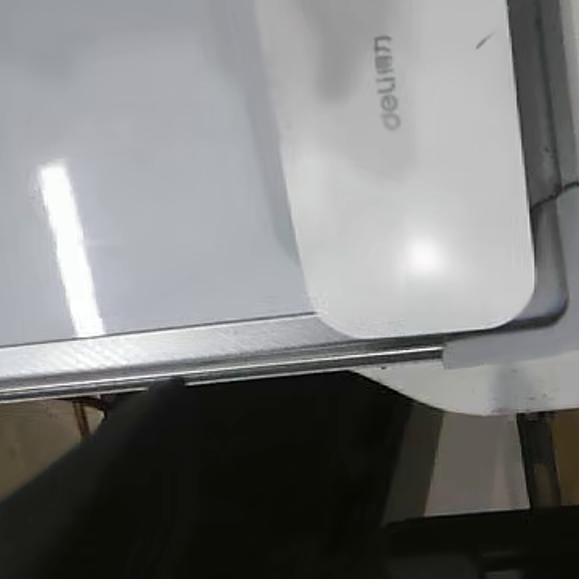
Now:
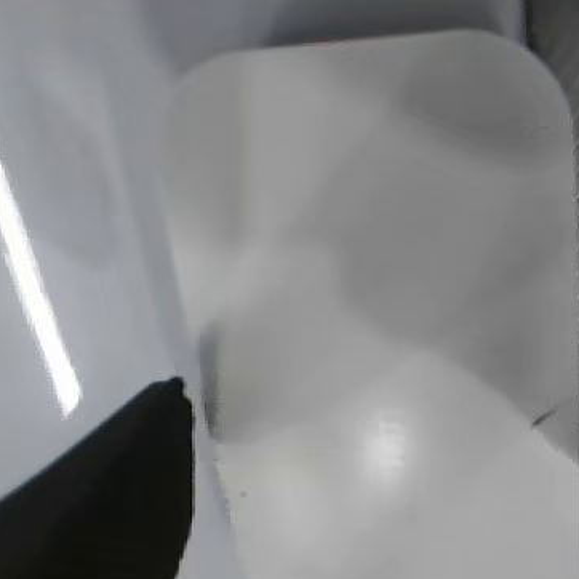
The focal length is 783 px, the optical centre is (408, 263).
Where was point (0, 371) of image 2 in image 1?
[126, 141]
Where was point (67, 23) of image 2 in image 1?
out of view
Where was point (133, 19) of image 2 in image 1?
out of view
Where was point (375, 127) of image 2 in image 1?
out of view
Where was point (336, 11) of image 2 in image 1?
out of view
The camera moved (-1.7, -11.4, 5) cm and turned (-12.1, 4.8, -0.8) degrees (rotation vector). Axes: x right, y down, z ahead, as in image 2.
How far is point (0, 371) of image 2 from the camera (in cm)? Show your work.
In image 1: (126, 141)
Lens distortion: small
Corrected for the turn = (126, 141) rotated by (12.1, -4.8, 0.8) degrees = (33, -50)
Shift in y = -50 - 371 = -421 px
Pixels from centre = -50 - 263 = -313 px
Depth = (focal length * move down - pixels from centre * move ahead) / shift = (783 * (-11.4) - (-313) * 5) / (-421) = (-8926.2 - (-1565)) / (-421) = -7361.2 / (-421) = 17.5 cm
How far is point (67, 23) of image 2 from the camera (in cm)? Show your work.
In image 1: out of view, so can't triangulate
Depth by eye ~ 14.3 cm
